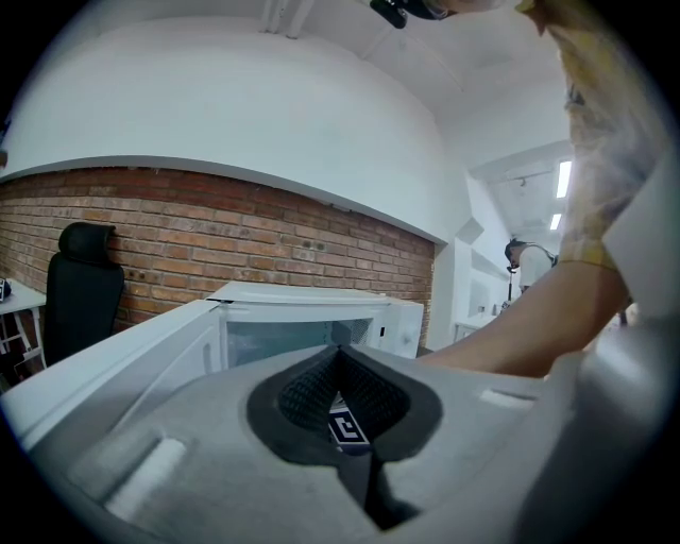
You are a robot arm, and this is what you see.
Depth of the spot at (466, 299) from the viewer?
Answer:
I'd say 1282 mm.
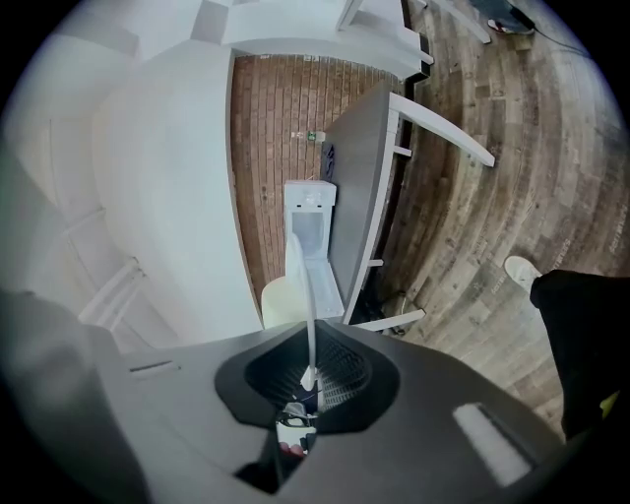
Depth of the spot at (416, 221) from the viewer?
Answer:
I'd say 1053 mm.
